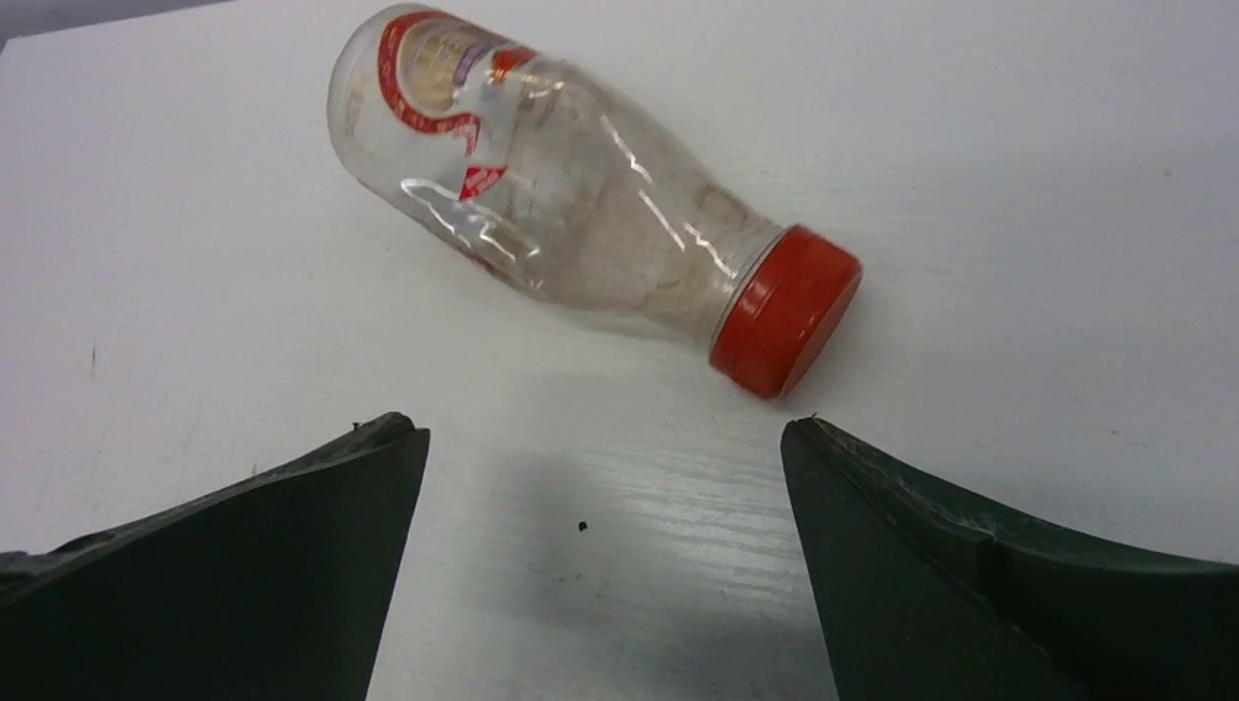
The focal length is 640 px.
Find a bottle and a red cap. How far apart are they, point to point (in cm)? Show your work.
Bottle: at (504, 149), depth ≈ 15.7 cm
Red cap: at (798, 292), depth ≈ 13.8 cm
Difference across the image ≈ 7.7 cm
Depth difference = 15.7 − 13.8 = 1.9 cm
Straight-line distance = √(difference across the image² + depth difference²) = √(7.7² + 1.9²) = 7.9 cm
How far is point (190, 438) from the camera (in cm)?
23.1
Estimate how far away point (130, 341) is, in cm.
25.9
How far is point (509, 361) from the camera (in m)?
0.196
